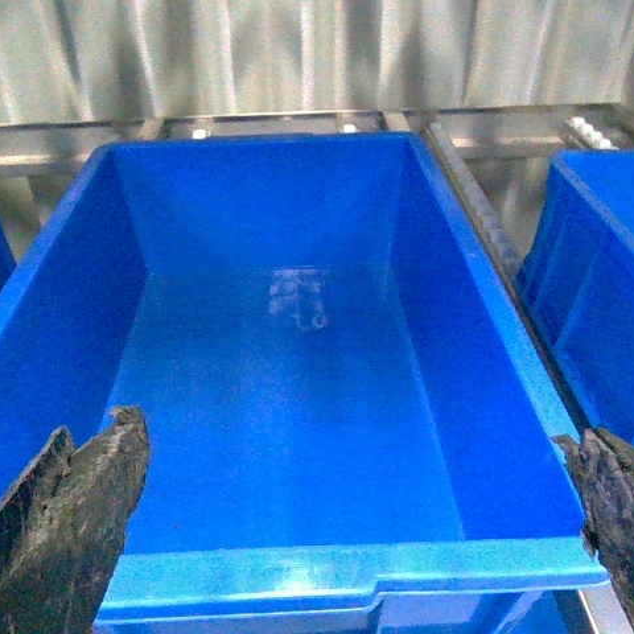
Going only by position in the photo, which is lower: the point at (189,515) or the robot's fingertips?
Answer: the point at (189,515)
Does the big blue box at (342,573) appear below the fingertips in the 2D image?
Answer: yes
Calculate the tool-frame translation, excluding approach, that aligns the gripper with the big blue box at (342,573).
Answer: right by 0.1 in; down by 5.2 in
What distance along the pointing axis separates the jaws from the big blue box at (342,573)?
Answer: approximately 2.4 in
